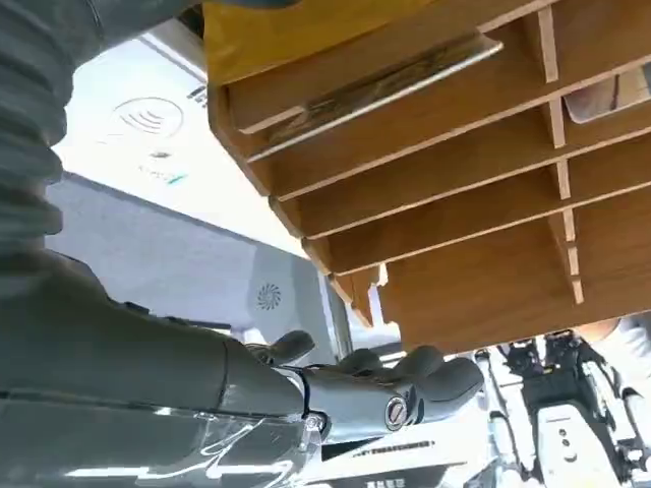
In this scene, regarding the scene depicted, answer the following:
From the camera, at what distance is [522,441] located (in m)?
2.082

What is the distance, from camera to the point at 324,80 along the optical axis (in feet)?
0.448

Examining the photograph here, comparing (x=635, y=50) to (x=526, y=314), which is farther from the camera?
(x=526, y=314)

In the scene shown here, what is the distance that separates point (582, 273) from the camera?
221 millimetres

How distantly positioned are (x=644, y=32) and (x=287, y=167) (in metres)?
0.121

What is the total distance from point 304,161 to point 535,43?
8.3 cm

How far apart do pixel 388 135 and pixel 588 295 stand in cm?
14.8

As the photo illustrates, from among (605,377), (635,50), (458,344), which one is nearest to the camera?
(635,50)

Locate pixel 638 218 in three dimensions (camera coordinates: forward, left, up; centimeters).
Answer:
(21.6, -16.4, 1.4)

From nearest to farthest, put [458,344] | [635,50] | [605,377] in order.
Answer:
[635,50], [458,344], [605,377]

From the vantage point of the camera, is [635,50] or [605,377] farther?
[605,377]

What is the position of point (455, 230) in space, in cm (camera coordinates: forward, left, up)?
(18.1, -5.5, 0.6)

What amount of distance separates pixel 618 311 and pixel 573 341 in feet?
6.888

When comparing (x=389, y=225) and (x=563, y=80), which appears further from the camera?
(x=389, y=225)

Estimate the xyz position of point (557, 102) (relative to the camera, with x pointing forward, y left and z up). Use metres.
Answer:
(0.134, -0.074, 0.045)

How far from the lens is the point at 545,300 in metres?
0.226

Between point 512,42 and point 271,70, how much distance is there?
0.259ft

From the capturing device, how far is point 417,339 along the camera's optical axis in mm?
253

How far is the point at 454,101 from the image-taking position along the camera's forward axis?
14.2cm

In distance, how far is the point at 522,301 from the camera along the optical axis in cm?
23.2

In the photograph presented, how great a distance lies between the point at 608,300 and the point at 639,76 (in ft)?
0.395

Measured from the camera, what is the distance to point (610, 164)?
16.1 cm

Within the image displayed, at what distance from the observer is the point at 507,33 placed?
5.50 inches
